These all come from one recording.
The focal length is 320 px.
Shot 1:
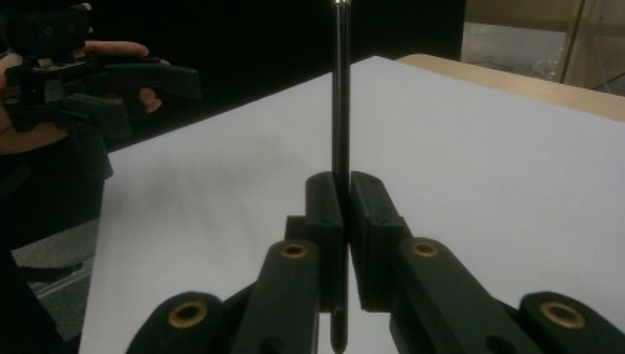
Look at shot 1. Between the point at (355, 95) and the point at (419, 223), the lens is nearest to the point at (419, 223).
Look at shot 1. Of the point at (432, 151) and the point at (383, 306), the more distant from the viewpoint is the point at (432, 151).
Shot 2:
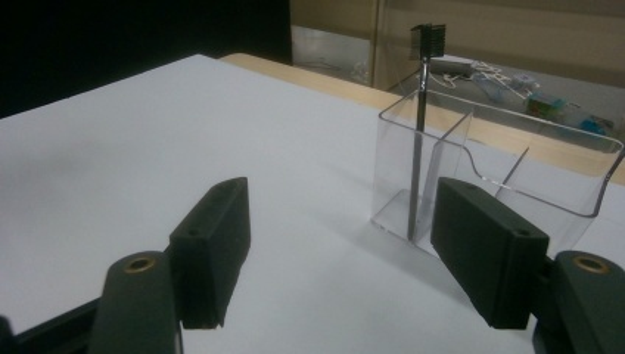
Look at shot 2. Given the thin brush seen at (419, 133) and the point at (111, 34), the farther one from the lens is the point at (111, 34).
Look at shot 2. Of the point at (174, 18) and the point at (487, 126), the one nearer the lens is the point at (487, 126).
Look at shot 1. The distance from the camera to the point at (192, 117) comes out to 0.875 metres.
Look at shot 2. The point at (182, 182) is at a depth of 0.326 metres.
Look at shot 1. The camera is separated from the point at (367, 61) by 0.598 metres.
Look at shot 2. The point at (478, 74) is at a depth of 2.064 metres.
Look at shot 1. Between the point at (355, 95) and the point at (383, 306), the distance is 0.441 metres.
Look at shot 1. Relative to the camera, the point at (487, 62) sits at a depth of 2.048 metres.
